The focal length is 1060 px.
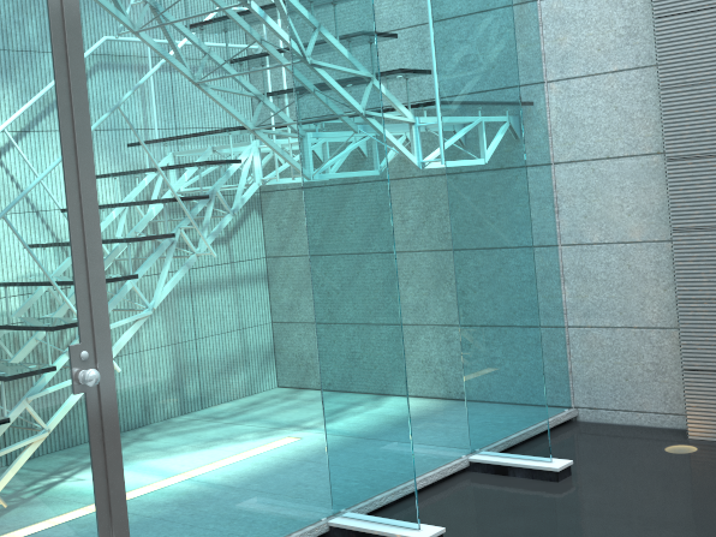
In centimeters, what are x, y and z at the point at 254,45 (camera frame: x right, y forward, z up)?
(-36, 365, 77)

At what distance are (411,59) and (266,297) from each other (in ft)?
4.33

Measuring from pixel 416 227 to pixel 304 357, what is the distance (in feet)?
2.82

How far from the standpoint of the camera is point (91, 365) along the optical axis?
3075mm

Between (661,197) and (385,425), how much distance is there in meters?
2.02

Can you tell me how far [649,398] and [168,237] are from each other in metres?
2.78

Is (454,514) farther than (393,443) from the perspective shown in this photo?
Yes

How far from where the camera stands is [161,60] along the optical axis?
10.9 feet

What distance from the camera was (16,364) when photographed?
2872mm

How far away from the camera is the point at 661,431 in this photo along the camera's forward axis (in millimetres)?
5054

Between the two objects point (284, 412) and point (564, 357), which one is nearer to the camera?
point (284, 412)

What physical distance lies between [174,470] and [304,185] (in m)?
1.12

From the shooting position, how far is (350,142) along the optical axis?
3.68 metres

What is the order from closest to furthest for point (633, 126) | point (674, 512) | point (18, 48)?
point (18, 48), point (674, 512), point (633, 126)

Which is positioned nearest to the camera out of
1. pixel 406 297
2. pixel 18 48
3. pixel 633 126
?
pixel 18 48

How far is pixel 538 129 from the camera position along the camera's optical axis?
5.22 m

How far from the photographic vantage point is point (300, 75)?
12.4 ft

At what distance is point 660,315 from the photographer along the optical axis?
5.08m

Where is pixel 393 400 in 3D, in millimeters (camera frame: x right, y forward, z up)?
(119, 3696, -452)

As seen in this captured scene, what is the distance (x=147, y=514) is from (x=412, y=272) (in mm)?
1600

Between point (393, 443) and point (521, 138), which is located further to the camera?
point (521, 138)

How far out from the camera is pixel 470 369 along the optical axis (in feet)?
15.1

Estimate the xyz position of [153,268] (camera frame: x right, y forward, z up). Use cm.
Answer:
(-63, 326, 0)
